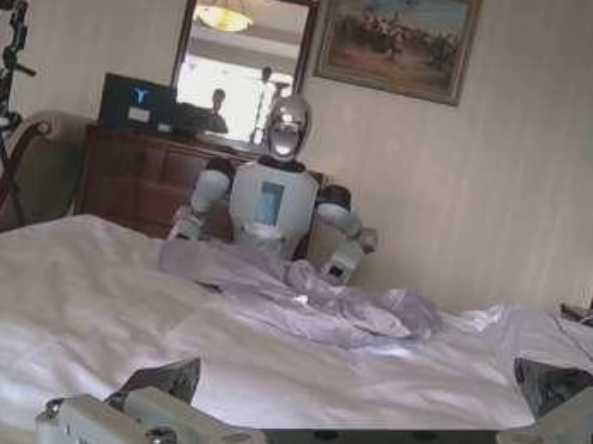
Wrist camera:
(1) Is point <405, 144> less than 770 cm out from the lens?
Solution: yep
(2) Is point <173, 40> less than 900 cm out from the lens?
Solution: yep
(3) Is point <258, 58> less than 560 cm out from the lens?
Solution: yep
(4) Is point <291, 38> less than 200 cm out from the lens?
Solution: nope
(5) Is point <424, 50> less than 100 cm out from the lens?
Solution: nope
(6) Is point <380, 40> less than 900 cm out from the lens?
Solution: yep
